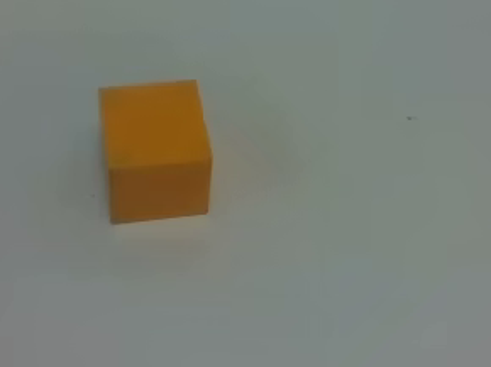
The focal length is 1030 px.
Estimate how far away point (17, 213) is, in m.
0.415
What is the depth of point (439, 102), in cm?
45.5
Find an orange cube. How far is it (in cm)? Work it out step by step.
Pixel: (154, 149)
Edges: (150, 83), (163, 219)
Size in pixels = √((163 − 150)² + (219 − 83)²) = 137 px
Real size ≈ 5.5 cm
Depth = focal length × real size ÷ size in pixels = 1030 × 5.5 ÷ 137 = 41.4 cm
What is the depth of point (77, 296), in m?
0.393
